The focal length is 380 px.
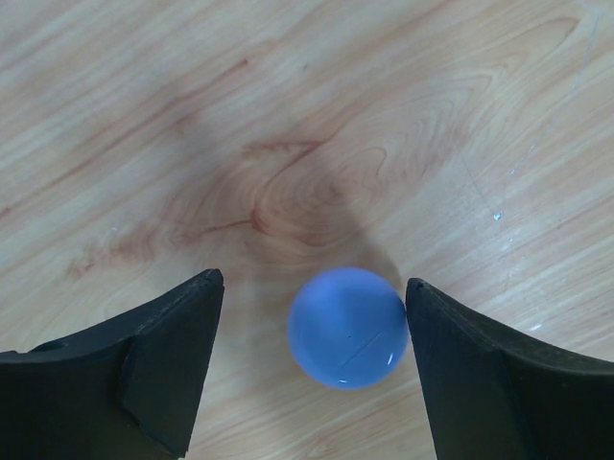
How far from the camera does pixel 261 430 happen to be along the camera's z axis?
175 mm

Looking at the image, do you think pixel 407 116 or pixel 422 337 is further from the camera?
pixel 407 116

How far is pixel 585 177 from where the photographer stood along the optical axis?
5.96 inches

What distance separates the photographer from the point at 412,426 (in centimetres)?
17.0

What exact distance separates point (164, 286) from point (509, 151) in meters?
0.158

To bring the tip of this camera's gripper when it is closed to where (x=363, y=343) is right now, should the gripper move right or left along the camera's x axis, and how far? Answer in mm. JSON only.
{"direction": "right", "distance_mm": 20}

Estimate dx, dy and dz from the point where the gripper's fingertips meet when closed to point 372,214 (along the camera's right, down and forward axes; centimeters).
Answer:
(2.6, -2.7, 0.9)

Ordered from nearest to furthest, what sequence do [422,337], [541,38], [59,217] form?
[422,337], [541,38], [59,217]

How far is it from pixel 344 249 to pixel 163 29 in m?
0.118

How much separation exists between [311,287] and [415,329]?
0.043 m

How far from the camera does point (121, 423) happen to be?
0.243ft

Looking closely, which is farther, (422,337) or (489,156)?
(489,156)

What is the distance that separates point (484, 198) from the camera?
0.155 m

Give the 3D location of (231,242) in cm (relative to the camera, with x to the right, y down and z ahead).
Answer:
(-3.5, 0.4, 16.3)

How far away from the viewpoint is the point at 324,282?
147 millimetres

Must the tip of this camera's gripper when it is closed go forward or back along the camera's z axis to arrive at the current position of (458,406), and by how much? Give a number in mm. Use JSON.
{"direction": "back", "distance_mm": 58}

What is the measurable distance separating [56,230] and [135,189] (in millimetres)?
43

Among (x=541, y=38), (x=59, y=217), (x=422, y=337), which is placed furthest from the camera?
(x=59, y=217)

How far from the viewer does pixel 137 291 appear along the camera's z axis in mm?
168

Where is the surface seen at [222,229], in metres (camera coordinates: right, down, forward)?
(-0.039, -0.002, 0.162)

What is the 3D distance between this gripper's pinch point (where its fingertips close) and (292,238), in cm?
2.2

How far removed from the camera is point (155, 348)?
0.292 ft

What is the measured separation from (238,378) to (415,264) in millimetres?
95

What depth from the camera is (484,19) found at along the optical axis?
0.145 m

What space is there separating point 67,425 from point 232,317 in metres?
0.107

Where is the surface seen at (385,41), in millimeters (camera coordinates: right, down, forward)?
(29, -77, 148)
